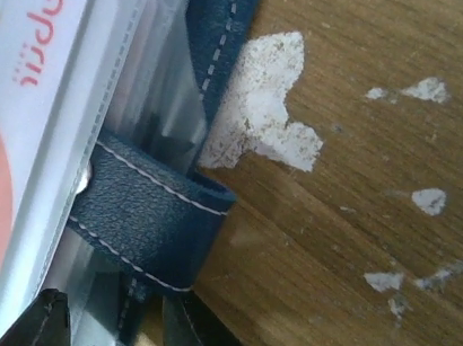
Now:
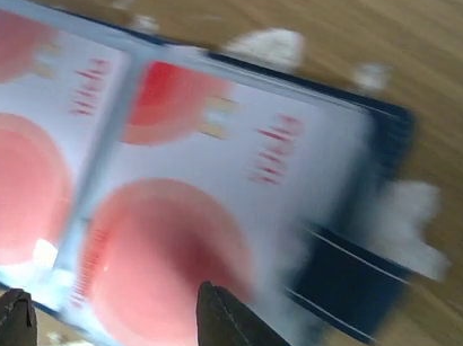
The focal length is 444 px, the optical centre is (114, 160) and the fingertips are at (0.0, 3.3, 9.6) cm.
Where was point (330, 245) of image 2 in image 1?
[111, 156]
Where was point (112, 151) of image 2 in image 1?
out of view
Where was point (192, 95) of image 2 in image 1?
out of view
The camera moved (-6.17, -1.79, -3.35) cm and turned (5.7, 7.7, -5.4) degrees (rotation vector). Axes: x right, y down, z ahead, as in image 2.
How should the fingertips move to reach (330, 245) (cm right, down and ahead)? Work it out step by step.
Same point in image 1: (111, 156)
Lens distortion: small
Without the rotation = (111, 156) rotated by (-5.7, -7.7, 5.4) degrees = (49, 197)
Shift in x = 49 − 330 = -281 px
Pixels from centre = 49 − 114 = -65 px
Depth = (focal length × move right − pixels from centre × move ahead) / shift = (444 × (-6.17) − (-65) × (-3.35)) / (-281) = (-2739.48 − 217.75) / (-281) = -2957.23 / (-281) = 10.5 cm
Right of the camera = (x − centre x) × depth / focal length = (330 − 114) × 10.5 / 444 = 5.1 cm
Down from the camera = (y − centre y) × depth / focal length = (245 − 160) × 10.5 / 444 = 2.0 cm
From the fingertips = (right, down, depth) − fingertips = (5.1, 2.0, 10.5) − (0.0, 3.3, 9.6) = (5.1, -1.3, 0.9) cm
Would the fingertips close on that exact spot? no
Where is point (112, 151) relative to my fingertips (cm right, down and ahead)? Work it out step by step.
Same point in image 1: out of view, so can't triangulate
Depth by eye ≈ 14.0 cm
Right of the camera = (x − centre x) × depth / focal length = (112 − 114) × 14.0 / 444 = -0.1 cm
Down from the camera = (y − centre y) × depth / focal length = (151 − 160) × 14.0 / 444 = -0.3 cm
From the fingertips = (right, down, depth) − fingertips = (-0.1, -0.3, 14.0) − (0.0, 3.3, 9.6) = (-0.1, -3.6, 4.4) cm
Would the fingertips close on that exact spot? no
